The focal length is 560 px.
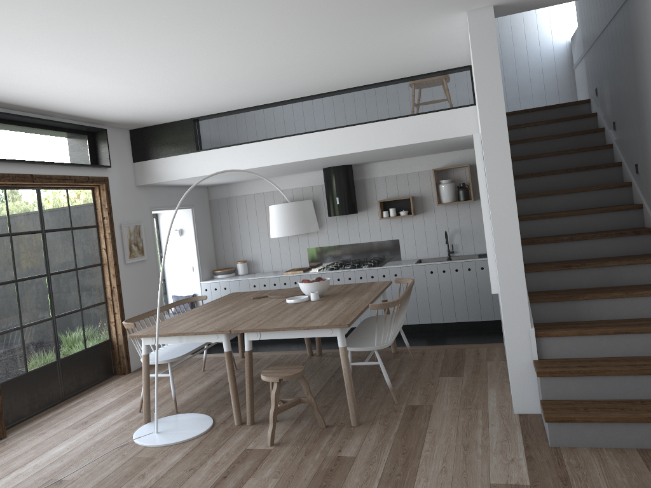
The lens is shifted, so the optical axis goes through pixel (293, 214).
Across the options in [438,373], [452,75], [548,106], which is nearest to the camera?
[438,373]

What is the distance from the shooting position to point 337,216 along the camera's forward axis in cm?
807

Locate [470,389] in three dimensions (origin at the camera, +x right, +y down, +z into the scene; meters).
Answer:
(1.44, 1.42, 4.52)

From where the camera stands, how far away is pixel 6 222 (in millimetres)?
5165

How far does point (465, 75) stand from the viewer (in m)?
5.71

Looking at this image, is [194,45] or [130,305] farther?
[130,305]

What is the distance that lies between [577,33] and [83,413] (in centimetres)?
669

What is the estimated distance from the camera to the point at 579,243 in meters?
4.53

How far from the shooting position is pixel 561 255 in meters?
4.58

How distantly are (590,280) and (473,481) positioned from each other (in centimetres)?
199

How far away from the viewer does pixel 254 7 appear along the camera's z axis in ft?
11.1

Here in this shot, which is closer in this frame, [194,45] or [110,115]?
[194,45]

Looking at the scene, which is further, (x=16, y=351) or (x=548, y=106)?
(x=548, y=106)

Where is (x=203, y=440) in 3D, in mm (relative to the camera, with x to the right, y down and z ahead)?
(-660, 1673, 4154)

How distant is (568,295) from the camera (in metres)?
4.08

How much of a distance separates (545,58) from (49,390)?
6.87m

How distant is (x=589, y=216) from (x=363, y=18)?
2.60m

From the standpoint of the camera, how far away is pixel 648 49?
13.3ft

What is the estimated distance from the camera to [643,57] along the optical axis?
422cm

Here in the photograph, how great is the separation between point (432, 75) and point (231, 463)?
4.16 metres

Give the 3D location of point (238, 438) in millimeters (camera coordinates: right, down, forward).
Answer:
(-397, 1640, 4108)

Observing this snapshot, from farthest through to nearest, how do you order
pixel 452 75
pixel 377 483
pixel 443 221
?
pixel 443 221 → pixel 452 75 → pixel 377 483

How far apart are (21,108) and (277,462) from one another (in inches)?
152
